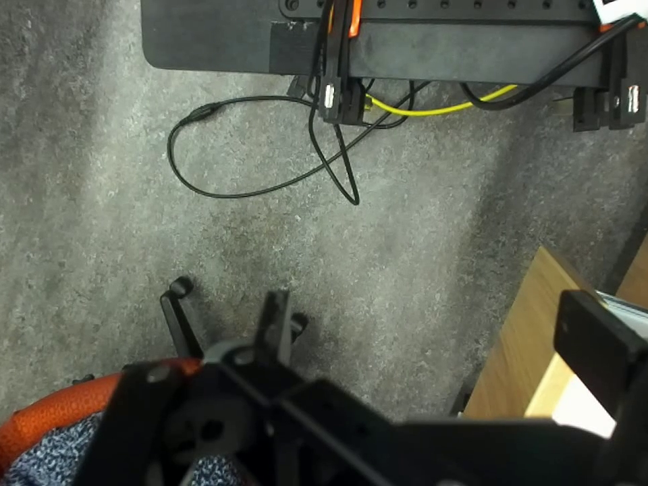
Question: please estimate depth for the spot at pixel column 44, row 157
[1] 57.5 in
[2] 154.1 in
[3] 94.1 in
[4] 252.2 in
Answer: [1]

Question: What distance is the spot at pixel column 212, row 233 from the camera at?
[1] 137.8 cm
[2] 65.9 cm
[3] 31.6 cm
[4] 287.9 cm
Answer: [1]

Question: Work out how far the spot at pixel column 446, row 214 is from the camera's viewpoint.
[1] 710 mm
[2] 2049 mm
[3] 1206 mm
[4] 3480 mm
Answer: [3]

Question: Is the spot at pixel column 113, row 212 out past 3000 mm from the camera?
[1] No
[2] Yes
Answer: [1]

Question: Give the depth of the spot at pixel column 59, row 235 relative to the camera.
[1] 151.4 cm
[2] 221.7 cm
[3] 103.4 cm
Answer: [1]

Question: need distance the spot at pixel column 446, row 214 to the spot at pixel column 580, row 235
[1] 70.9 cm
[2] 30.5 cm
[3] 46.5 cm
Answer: [2]

